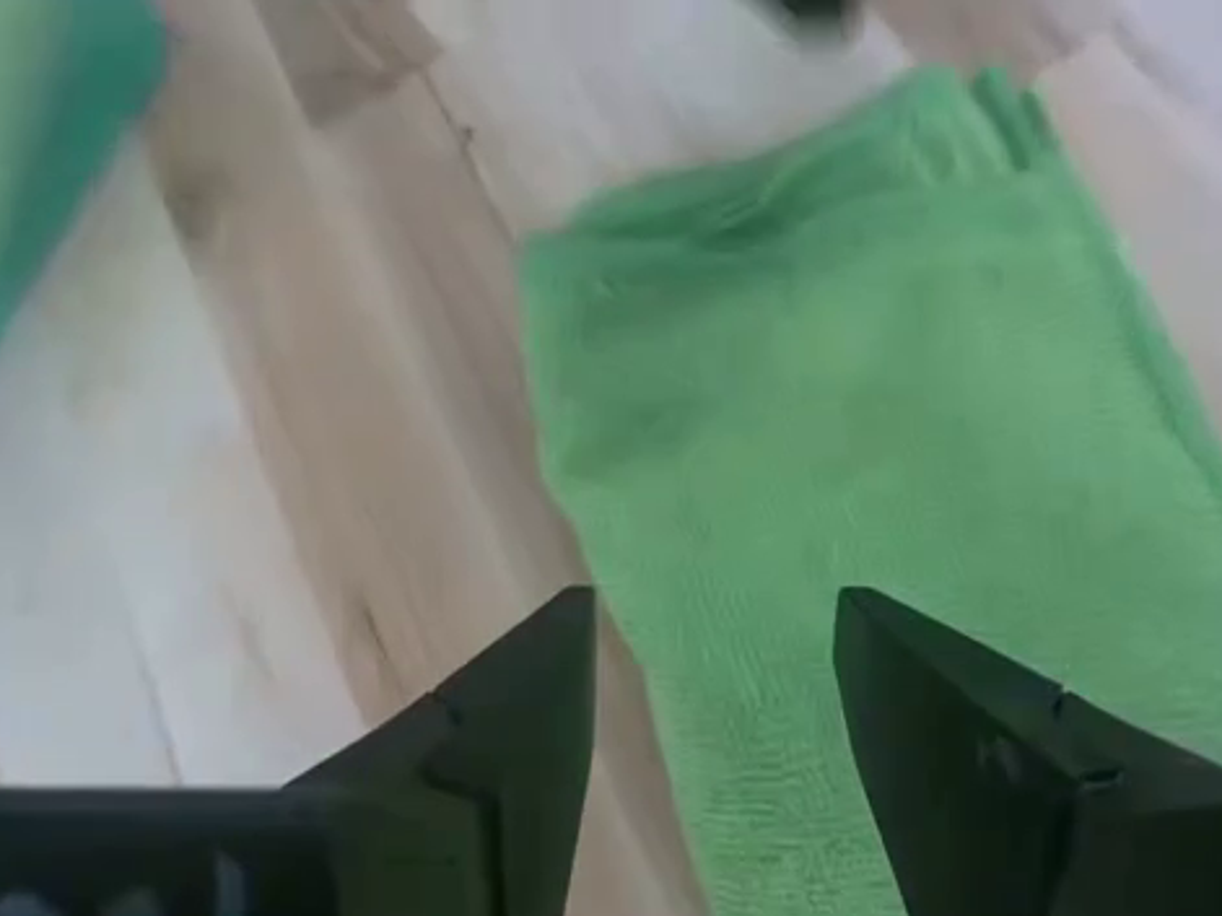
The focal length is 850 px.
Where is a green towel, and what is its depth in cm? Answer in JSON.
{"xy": [860, 380], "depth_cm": 16.9}
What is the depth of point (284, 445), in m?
0.197
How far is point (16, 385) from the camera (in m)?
0.215
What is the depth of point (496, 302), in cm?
19.5
